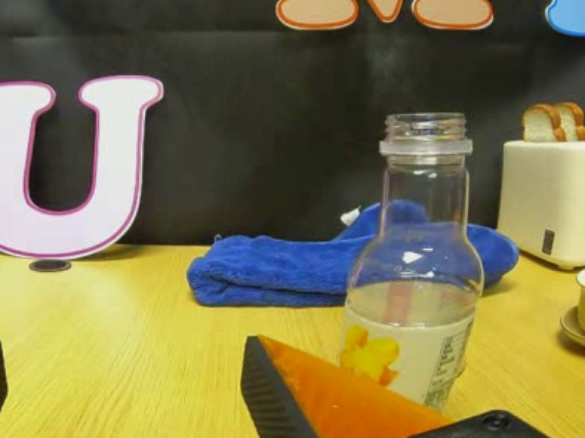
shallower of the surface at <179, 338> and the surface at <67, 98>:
the surface at <179, 338>
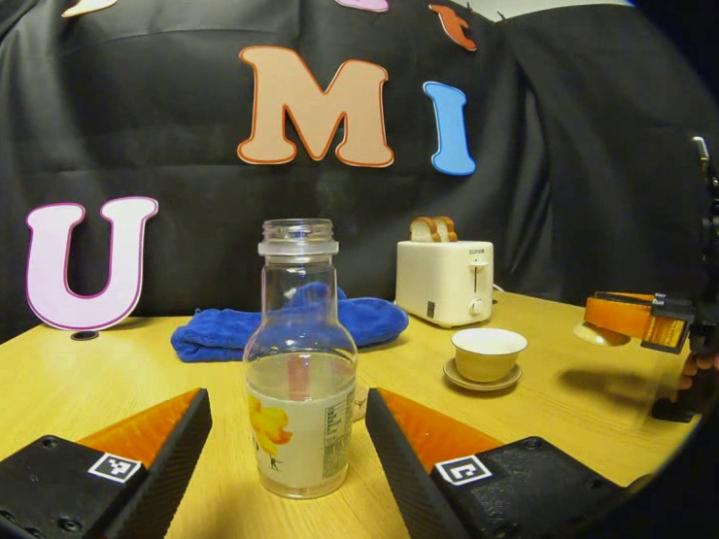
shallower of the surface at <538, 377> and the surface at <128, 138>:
the surface at <538, 377>
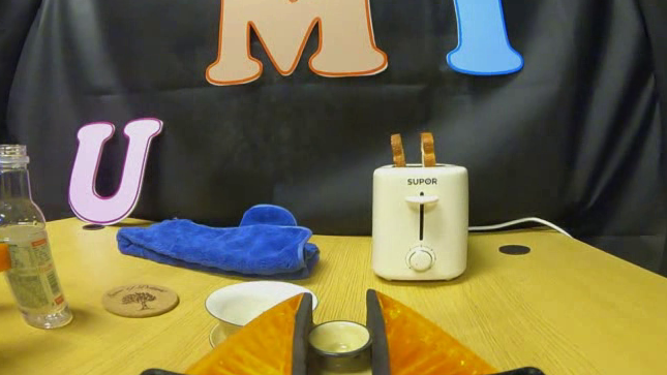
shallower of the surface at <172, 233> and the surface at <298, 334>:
the surface at <298, 334>
